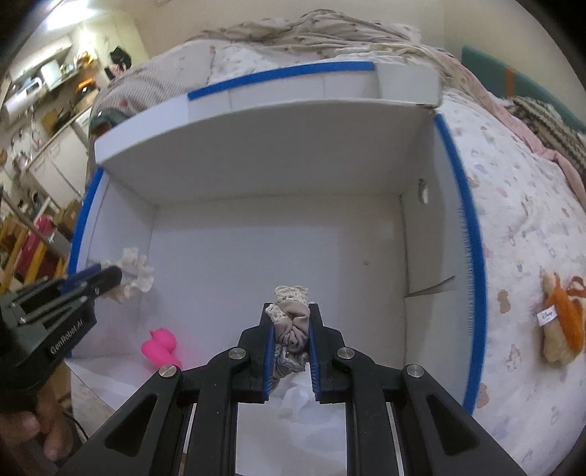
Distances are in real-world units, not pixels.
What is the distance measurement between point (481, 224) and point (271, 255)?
11.30 inches

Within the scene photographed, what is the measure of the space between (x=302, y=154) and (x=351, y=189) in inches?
2.79

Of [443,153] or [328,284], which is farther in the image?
[328,284]

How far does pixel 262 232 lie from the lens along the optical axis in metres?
0.24

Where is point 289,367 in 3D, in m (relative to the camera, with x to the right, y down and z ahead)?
(-0.001, 0.056, 0.102)

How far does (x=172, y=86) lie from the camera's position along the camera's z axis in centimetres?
43.5

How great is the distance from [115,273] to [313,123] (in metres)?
0.20

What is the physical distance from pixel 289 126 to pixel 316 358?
0.505 feet

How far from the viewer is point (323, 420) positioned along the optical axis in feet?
0.48

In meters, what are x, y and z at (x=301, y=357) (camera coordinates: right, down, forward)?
(0.005, 0.050, 0.101)

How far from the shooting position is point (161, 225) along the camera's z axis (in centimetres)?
28.0

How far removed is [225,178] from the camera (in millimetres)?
222

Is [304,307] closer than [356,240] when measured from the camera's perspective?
Yes

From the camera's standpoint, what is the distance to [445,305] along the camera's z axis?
0.12 metres

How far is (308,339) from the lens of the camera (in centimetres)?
9.4

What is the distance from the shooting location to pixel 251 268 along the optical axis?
233 mm

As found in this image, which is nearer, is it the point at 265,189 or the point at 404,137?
the point at 404,137
